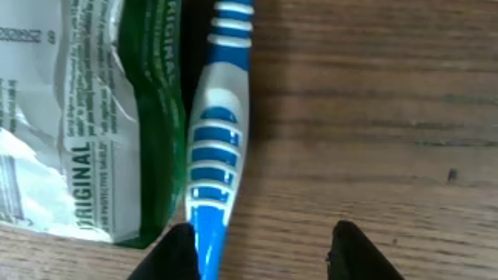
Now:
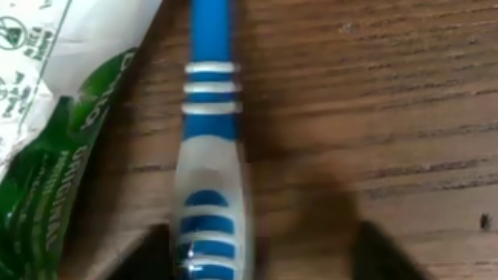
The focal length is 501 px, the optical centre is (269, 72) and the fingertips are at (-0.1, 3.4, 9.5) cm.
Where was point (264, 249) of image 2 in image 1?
[263, 168]
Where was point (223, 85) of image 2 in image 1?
[244, 24]
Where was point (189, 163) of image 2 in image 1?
[208, 84]
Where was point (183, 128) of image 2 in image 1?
[207, 54]
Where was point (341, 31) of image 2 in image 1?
out of view
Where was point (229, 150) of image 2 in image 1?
[243, 78]
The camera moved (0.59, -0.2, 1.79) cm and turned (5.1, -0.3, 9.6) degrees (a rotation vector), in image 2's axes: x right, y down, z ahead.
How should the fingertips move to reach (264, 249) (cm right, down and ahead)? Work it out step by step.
Match in image 1: (263, 168)
Lens distortion: small
Corrected for the turn = (263, 168) rotated by (-5.1, 0.3, -9.6) degrees = (286, 214)
Parallax in y = 214 - 249 = -35 px
Pixels from centre = 214 - 72 = 142 px
Depth = (focal length * move down - pixels from centre * move ahead) / parallax = (501 * (-0.2) - 142 * 1.79) / (-35) = (-100.2 - 254.18) / (-35) = -354.38 / (-35) = 10.1 cm
Right of the camera = (x - centre x) * depth / focal length = (264 - 269) * 10.1 / 501 = -0.1 cm
Down from the camera = (y - centre y) * depth / focal length = (249 - 72) * 10.1 / 501 = 3.6 cm
From the fingertips = (right, down, depth) - fingertips = (-0.1, 3.6, 10.1) - (-0.1, 3.4, 9.5) = (0.0, 0.2, 0.6) cm
Would closing now pinch that exact spot? yes
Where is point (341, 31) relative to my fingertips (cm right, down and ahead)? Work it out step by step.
Match in image 1: out of view, so can't triangulate
Estimated depth ≈ 9.2 cm
Right of the camera = (x - centre x) * depth / focal length = (341 - 269) * 9.2 / 501 = 1.3 cm
Down from the camera = (y - centre y) * depth / focal length = (31 - 72) * 9.2 / 501 = -0.8 cm
From the fingertips = (right, down, depth) - fingertips = (1.3, -0.8, 9.2) - (-0.1, 3.4, 9.5) = (1.4, -4.2, -0.3) cm
Would closing now pinch that exact spot? no
